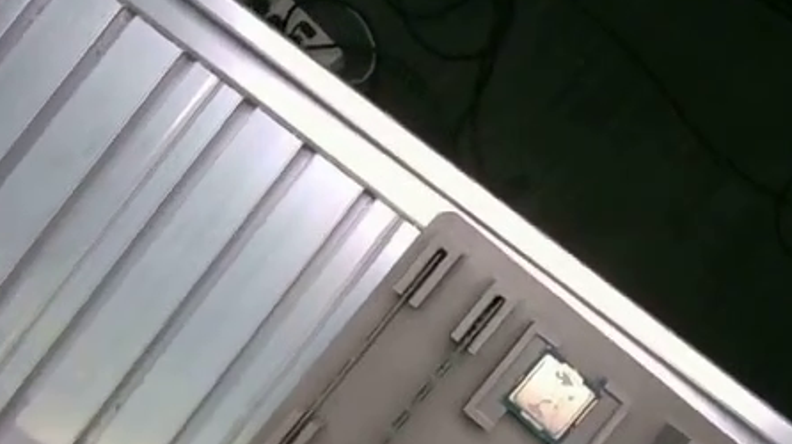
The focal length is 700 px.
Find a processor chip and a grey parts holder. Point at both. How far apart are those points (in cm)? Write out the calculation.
Processor chip: at (553, 396), depth ≈ 35.2 cm
Grey parts holder: at (466, 405), depth ≈ 35.2 cm
Offset across the image ≈ 4.4 cm
Depth offset = 35.2 - 35.2 = 0.0 cm
Straight-line distance = sqrt(offset across the image^2 + depth offset^2) = sqrt(4.4^2 + 0.0^2) = 4.4 cm
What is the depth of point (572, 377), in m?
0.35
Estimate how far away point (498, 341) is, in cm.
36.1
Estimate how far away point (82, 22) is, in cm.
36.5
